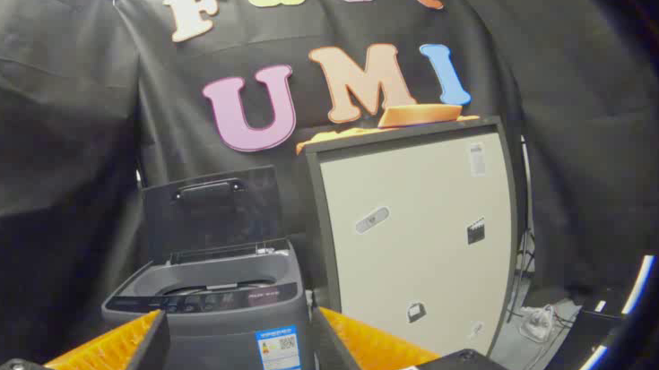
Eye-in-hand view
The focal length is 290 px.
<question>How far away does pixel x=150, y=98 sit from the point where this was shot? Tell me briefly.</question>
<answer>Estimated at 31.3 inches.</answer>
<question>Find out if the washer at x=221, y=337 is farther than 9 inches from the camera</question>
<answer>yes</answer>
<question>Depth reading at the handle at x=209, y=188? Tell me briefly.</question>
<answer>Approximately 25.0 inches.</answer>
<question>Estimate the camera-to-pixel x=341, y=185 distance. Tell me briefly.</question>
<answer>It's roughly 15.9 inches from the lens.</answer>
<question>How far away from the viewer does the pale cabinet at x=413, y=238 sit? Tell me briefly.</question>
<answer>I'd say 17.0 inches.</answer>
